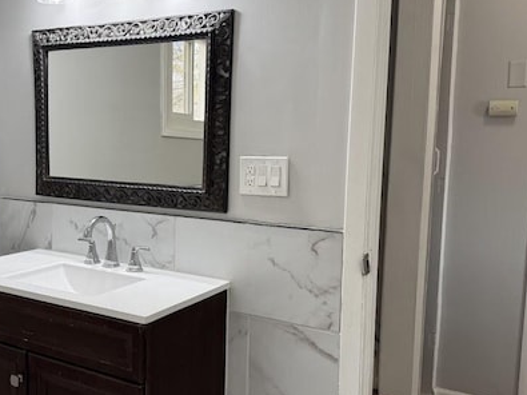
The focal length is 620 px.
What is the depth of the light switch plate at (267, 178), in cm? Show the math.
Edge pixels: (238, 176), (288, 176)
Physical span ≈ 15.8 cm
Span in pixels = 288 - 238 = 50 px
Distance = focal length × physical span / span in pixels = 620 × 15.8 / 50 = 195.9 cm
